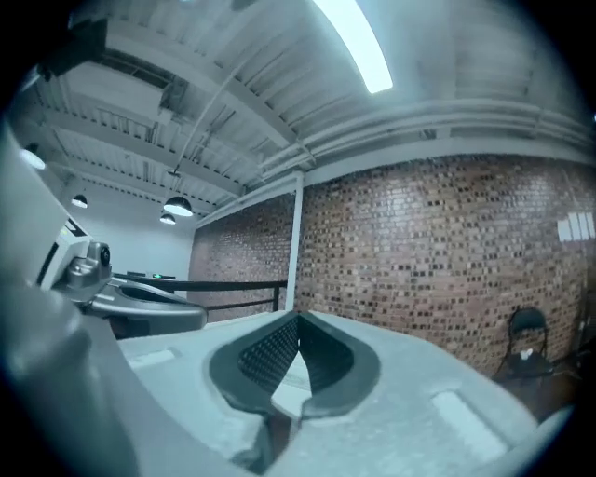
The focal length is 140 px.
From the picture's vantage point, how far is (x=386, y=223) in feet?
4.257

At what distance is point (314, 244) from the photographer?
1736 millimetres

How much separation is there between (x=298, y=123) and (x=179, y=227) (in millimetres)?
5350

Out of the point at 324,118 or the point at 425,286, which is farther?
the point at 324,118

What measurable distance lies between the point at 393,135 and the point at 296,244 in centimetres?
192.2

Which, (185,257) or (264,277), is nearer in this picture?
(264,277)

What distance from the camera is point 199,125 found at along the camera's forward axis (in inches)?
52.08

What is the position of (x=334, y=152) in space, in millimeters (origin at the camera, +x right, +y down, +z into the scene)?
(502, -1252, 1816)

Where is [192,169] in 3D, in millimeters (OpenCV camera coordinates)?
(-1989, -1292, 2069)

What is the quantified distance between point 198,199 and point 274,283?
376.5 cm

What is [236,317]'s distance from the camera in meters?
2.299

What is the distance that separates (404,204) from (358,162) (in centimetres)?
79.1

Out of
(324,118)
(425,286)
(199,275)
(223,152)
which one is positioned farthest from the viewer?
(199,275)

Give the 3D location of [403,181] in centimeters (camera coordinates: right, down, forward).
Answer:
(111.1, -62.0, 124.7)

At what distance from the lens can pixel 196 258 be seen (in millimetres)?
4122

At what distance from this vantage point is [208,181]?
2.333 m

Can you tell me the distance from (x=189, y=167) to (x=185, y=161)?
13.0 cm

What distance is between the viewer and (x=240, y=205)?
2966 mm

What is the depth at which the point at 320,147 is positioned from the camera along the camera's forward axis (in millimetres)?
1496

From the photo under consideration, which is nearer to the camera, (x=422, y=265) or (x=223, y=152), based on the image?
(x=422, y=265)

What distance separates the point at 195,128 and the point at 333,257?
212.7 cm

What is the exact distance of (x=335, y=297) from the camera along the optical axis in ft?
4.725

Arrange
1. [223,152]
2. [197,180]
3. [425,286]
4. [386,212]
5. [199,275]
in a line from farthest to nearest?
[199,275]
[197,180]
[223,152]
[386,212]
[425,286]
